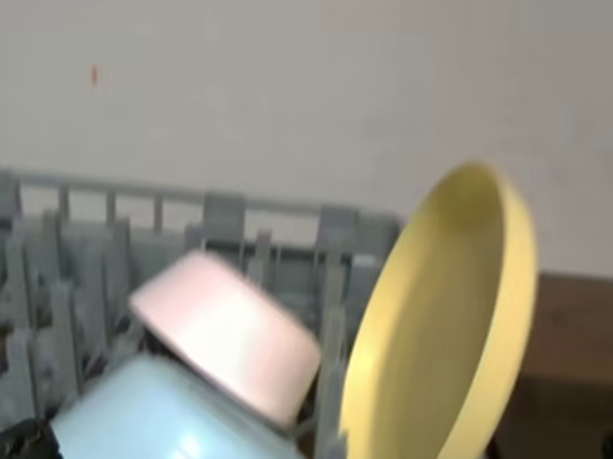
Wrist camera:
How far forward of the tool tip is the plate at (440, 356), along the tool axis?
19.1 centimetres.
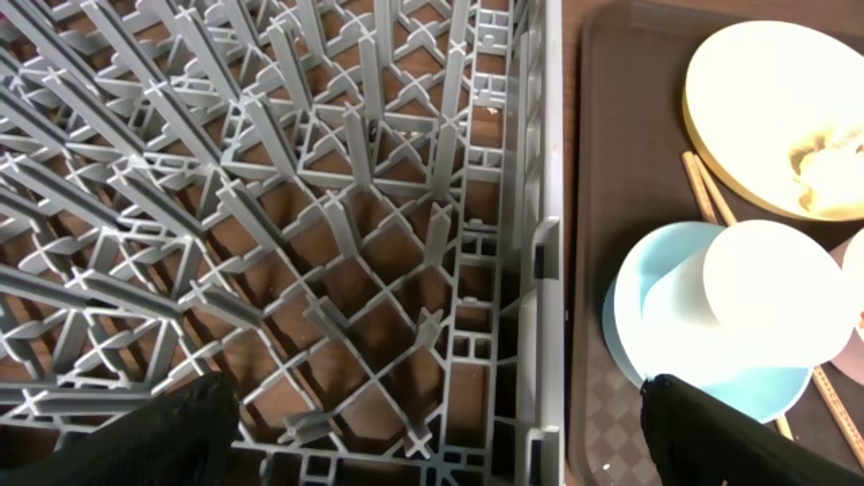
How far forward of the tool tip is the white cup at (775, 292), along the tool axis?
11.2 centimetres.
